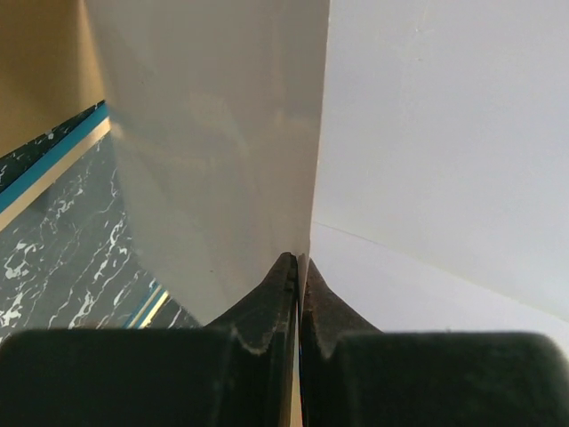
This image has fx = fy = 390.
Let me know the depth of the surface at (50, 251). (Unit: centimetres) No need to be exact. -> 44
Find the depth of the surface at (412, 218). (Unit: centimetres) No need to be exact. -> 79
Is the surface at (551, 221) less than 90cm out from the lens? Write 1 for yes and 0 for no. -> 1
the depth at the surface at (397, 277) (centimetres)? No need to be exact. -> 93
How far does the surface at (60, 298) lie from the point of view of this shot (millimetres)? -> 476
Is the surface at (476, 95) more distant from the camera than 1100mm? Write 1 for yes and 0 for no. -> 0
